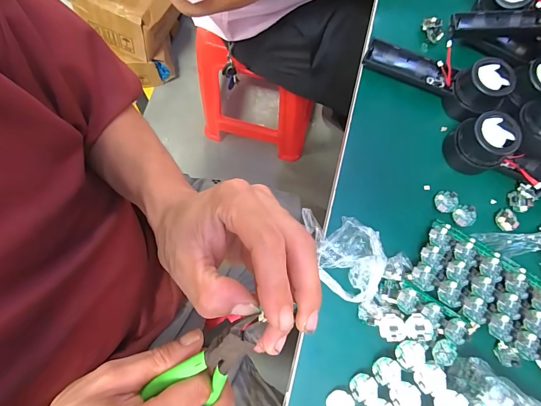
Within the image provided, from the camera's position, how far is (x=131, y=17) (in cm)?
85.6

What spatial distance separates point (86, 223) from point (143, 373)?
0.147 metres

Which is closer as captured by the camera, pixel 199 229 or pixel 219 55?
pixel 199 229

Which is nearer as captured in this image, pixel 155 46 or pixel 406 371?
pixel 406 371

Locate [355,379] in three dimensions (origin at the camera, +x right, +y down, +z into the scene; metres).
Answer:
(0.082, 0.171, 0.302)

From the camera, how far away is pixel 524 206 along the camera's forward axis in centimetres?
34.1

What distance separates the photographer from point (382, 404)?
11.25 inches

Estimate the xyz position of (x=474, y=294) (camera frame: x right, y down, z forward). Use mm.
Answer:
(198, 89, 303)

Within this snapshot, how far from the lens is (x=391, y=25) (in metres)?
0.432

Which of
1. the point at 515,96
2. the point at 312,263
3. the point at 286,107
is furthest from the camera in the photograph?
the point at 286,107

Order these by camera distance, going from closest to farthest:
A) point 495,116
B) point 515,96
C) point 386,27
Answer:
point 495,116 → point 515,96 → point 386,27

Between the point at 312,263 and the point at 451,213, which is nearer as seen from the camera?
the point at 312,263

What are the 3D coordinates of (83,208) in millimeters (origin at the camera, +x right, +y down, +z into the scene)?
(-166, 5, 275)

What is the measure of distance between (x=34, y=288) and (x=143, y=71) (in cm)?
99.0

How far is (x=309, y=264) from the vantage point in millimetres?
180

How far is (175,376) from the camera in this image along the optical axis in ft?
0.648

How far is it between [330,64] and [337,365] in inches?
19.76

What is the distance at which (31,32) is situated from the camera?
211 mm

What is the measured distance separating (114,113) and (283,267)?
252 millimetres

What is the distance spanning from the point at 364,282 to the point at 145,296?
10.50 inches

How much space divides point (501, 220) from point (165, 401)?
36.2 cm

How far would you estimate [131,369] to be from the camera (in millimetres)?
199

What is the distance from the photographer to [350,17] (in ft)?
1.806
